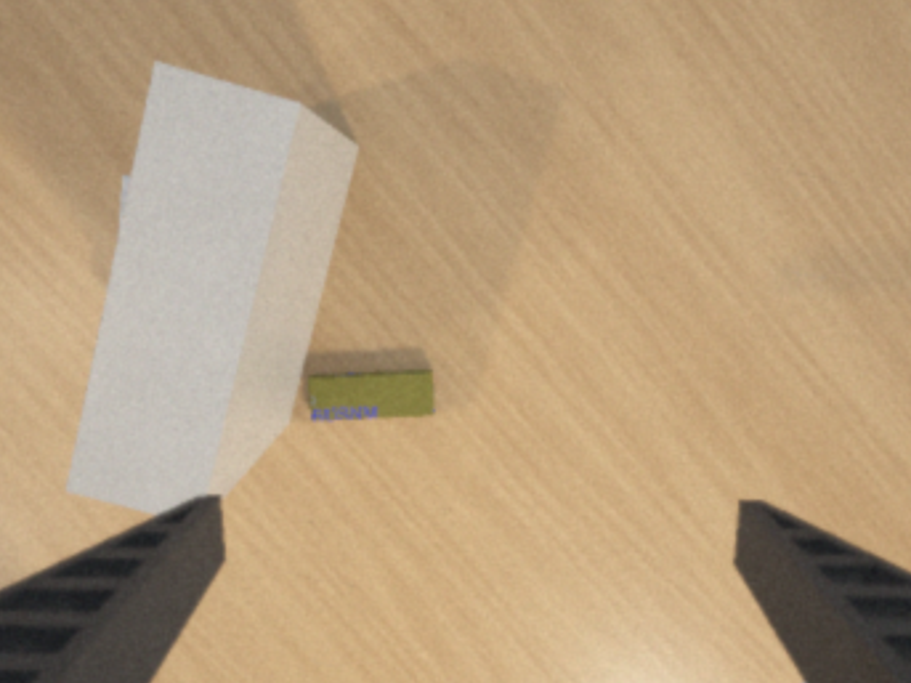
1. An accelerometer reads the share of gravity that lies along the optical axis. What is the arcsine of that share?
around 80 degrees
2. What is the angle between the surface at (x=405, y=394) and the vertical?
around 90 degrees
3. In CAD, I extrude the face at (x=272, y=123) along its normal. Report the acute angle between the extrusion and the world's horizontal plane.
around 90 degrees
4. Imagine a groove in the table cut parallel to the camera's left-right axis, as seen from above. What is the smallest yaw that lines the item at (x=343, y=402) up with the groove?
around 3 degrees
